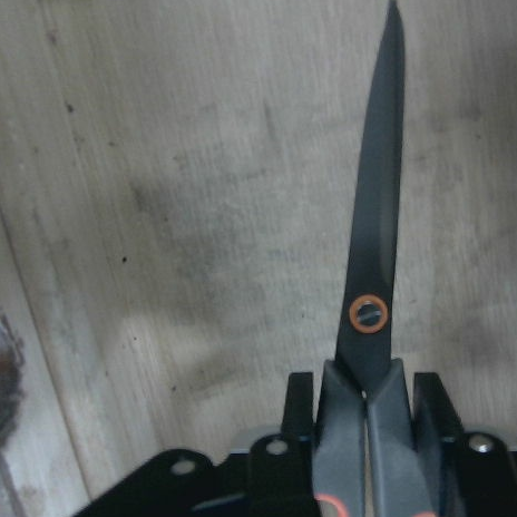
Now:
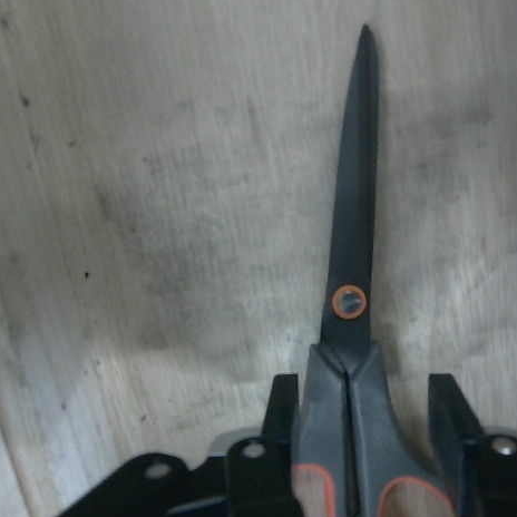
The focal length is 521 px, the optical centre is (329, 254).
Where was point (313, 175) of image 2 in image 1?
[323, 168]
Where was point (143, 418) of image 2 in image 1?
[173, 388]
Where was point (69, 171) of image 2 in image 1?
[108, 168]
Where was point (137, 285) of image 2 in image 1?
[168, 269]
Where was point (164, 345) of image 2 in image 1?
[192, 323]
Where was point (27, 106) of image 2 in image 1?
[71, 112]
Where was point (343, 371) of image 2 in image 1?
moved
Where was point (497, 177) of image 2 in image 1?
[488, 167]
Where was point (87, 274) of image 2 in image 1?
[124, 259]
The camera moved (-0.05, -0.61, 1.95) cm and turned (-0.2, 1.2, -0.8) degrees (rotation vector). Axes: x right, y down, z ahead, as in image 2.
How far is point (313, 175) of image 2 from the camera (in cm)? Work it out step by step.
Same point in image 1: (323, 168)
Lens distortion: small
Without the rotation = (323, 168) rotated by (0.2, -1.2, 0.8) degrees = (313, 166)
Disparity in y = 166 - 175 = -9 px, too small to triangulate
Depth ≈ 16.0 cm
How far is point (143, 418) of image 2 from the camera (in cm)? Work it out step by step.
Same point in image 1: (173, 388)
Lens distortion: small
Without the rotation = (173, 388) rotated by (0.2, -1.2, 0.8) degrees = (159, 385)
Disparity in y = 385 - 418 = -33 px
Pixels from centre = 385 - 254 = 131 px
Depth = (focal length * move down - pixels from centre * move ahead) / disparity = (521 * (-0.61) - 131 * 1.95) / (-33) = (-317.81 - 255.45) / (-33) = -573.26 / (-33) = 17.4 cm
